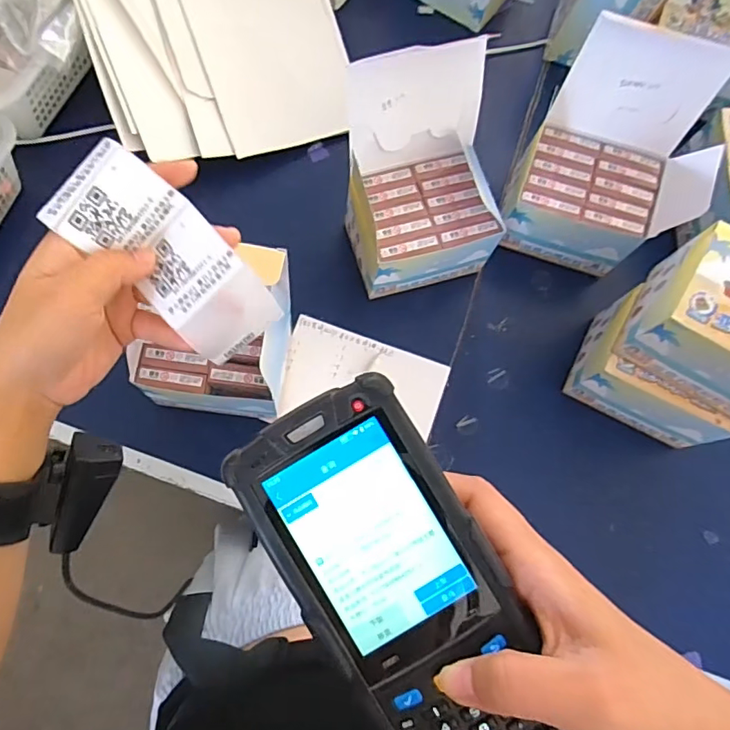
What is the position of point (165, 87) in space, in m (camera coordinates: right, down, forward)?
(-0.231, -0.314, 0.594)

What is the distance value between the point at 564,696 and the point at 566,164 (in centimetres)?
55.4

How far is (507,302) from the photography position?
64.0 centimetres

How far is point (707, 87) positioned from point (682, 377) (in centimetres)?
28.2

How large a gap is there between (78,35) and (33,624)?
1.235m

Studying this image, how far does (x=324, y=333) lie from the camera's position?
1.952ft

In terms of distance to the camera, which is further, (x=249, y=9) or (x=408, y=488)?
(x=249, y=9)

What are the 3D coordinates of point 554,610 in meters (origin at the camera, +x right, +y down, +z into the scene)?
(0.067, 0.089, 0.191)

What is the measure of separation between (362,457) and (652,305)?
0.408 meters

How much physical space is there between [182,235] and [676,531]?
1.912 feet

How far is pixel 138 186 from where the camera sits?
0.244 meters

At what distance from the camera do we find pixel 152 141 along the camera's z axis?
1.904ft

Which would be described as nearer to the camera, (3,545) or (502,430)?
(3,545)

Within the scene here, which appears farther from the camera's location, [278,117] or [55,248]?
[278,117]

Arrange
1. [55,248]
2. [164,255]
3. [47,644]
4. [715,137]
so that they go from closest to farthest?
[55,248] < [164,255] < [715,137] < [47,644]

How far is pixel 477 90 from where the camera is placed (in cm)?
54.3

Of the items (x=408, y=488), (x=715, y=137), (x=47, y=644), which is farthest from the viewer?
(x=47, y=644)

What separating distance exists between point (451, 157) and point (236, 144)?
0.251m

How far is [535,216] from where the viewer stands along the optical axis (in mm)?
586

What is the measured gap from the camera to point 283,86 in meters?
0.652

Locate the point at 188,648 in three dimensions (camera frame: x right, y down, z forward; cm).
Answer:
(-12.9, 20.8, 35.5)

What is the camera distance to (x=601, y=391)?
22.12 inches

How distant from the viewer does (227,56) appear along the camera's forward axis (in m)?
0.632
